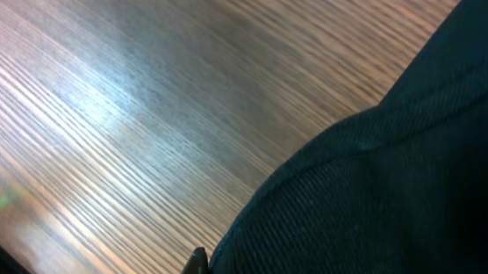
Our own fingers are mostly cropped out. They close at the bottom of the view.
Prompt: Along the approach vector, what's the offset from the TCP to the dark fabric seen at (415,156), in cm?
Response: 5.0 centimetres

Prompt: I need to point straight at the dark fabric seen at (415,156). How much left/right, how much up/down, in cm?
Response: right: 9.1 centimetres and up: 1.6 centimetres

